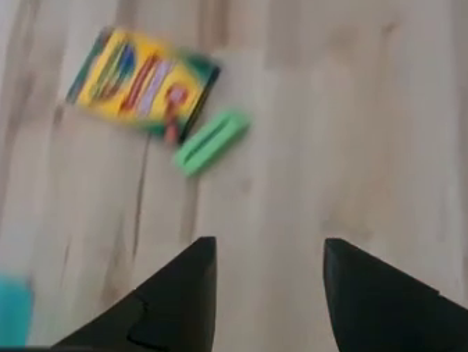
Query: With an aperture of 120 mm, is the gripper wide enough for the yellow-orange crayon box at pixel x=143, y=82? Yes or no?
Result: Yes
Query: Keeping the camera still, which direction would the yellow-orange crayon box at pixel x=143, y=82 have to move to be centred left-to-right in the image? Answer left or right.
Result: Right
